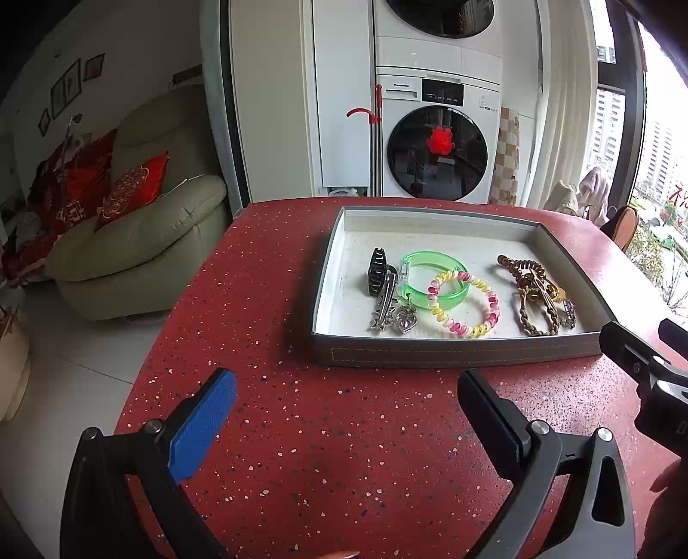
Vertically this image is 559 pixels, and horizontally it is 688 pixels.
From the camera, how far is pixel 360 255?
0.30 metres

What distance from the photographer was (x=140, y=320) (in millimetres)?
978

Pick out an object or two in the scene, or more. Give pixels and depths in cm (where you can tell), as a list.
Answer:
- green bangle (418,298)
- braided band (537,313)
- heart charm (406,320): 21.7 cm
- pink-yellow coil band (466,303)
- beige sofa (142,245): 67.3 cm
- grey tray (452,357): 17.3 cm

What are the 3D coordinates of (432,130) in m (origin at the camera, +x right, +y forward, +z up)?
(0.388, 0.987, 0.740)

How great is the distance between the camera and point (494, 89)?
80.3 centimetres

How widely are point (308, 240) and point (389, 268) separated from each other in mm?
131

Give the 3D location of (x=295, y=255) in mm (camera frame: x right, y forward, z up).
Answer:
(-62, 313, 46)

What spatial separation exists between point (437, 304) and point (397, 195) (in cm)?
114.0

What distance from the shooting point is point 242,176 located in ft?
3.01

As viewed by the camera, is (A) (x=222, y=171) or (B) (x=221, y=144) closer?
(B) (x=221, y=144)

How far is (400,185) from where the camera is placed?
3.887ft

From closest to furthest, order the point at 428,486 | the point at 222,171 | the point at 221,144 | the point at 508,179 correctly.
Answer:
the point at 428,486
the point at 221,144
the point at 222,171
the point at 508,179

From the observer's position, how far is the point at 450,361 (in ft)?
0.58

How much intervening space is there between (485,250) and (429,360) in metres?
0.20

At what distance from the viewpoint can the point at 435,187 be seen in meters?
1.18

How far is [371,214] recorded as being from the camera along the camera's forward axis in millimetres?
329

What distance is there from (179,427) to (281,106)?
3.197 ft

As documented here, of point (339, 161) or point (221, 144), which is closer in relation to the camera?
point (221, 144)
